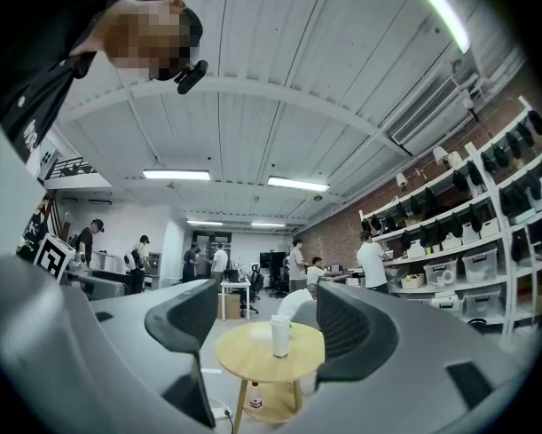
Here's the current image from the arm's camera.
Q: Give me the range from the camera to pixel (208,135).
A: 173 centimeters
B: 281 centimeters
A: A: 173 centimeters
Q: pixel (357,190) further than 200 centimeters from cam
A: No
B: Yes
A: B: Yes
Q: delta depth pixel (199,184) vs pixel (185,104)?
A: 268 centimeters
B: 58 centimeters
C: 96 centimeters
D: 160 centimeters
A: D: 160 centimeters
